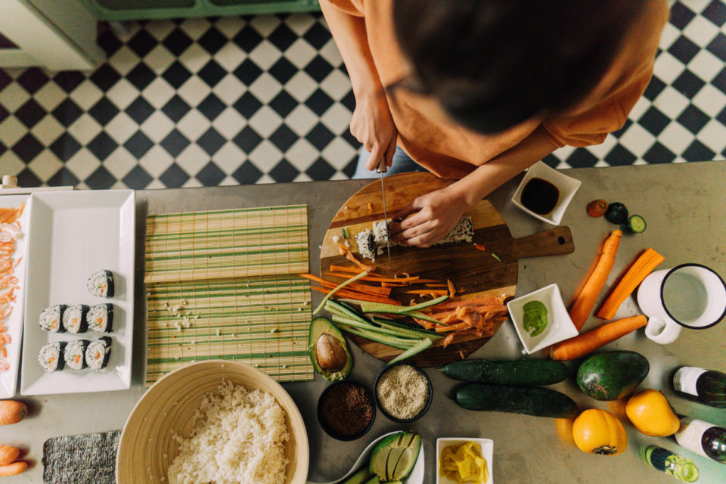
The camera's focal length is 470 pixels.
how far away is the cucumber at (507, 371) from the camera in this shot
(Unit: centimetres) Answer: 69.6
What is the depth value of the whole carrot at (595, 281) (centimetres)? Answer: 73.3
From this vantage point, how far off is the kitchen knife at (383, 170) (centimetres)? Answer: 66.9
